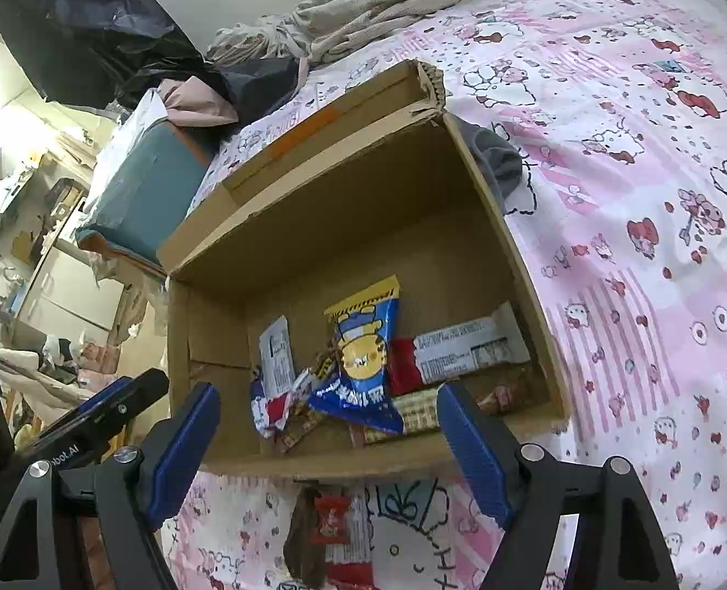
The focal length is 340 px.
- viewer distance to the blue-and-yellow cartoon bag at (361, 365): 23.6 cm
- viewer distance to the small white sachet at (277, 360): 30.3 cm
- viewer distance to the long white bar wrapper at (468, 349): 22.7 cm
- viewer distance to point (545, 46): 33.0 cm
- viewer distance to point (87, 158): 208.3 cm
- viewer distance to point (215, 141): 90.6 cm
